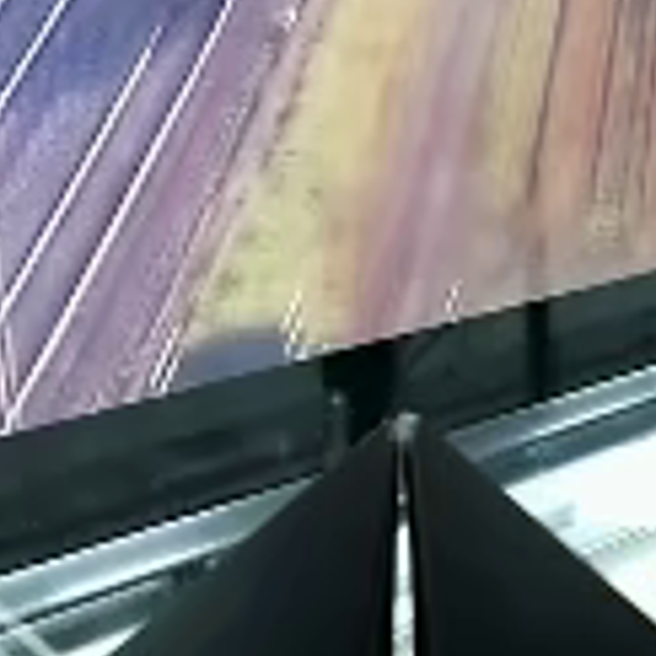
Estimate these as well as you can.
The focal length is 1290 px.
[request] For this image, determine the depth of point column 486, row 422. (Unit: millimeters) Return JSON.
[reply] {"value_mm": 414}
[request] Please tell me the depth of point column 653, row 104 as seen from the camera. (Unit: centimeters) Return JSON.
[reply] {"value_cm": 44.2}
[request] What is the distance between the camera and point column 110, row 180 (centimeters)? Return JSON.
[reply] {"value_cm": 32.6}
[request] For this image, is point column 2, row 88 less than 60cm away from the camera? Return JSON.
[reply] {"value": true}
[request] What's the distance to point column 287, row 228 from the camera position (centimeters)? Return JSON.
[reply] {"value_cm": 35.9}
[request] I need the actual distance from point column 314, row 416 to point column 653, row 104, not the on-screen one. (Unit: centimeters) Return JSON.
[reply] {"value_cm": 17.0}
